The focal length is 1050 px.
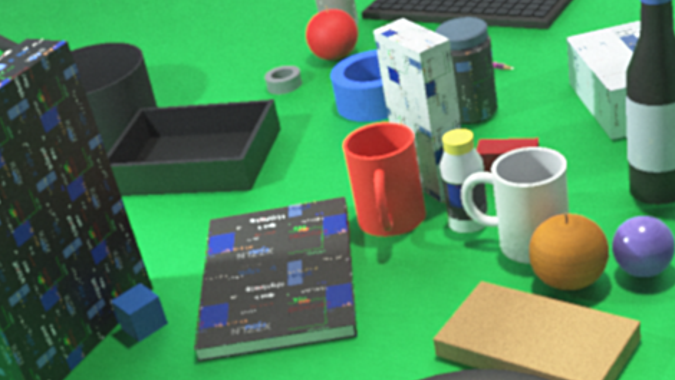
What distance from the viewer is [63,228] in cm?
99.4

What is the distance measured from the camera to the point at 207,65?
5.254 ft

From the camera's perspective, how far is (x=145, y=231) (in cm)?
122.6

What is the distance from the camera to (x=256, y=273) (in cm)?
108.8

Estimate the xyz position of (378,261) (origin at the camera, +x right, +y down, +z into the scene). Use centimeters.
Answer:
(4.2, 7.5, 109.3)

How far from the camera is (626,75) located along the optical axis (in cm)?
104.3

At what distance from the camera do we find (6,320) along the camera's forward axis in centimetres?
94.4

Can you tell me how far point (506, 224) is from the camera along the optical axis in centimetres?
103.7

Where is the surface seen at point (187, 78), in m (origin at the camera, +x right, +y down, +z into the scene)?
(-0.225, -0.168, 1.575)

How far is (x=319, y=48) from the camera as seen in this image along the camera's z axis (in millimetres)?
1499

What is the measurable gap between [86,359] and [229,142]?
41.8cm

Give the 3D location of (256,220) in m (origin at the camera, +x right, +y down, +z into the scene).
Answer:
(-0.091, 0.034, 1.175)

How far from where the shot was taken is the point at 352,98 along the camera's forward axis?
1345 millimetres
